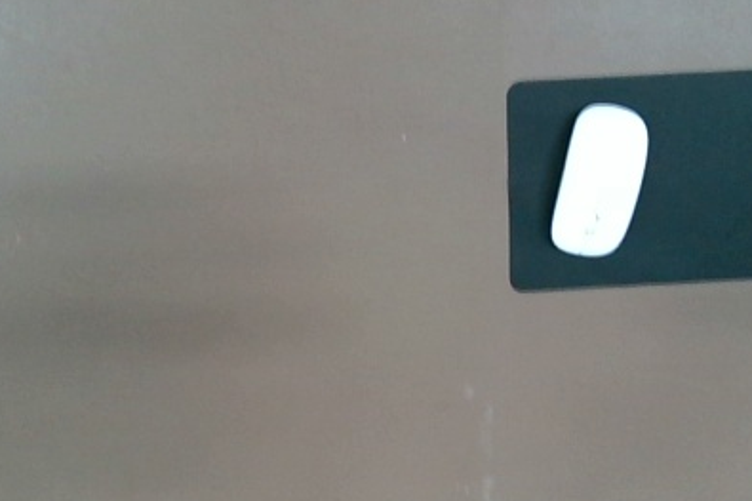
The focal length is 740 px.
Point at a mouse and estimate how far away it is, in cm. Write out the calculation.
Location: (608, 140)
Endpoints: (585, 255), (618, 104)
Apparent size = sqrt((618 - 585)^2 + (255 - 104)^2) = 155 px
Actual size: about 11.5 cm
Distance = focal length * actual size / apparent size = 740 * 11.5 / 155 = 54.9 cm
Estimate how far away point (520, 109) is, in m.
0.551
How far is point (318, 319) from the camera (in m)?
0.594
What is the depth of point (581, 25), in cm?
53.6
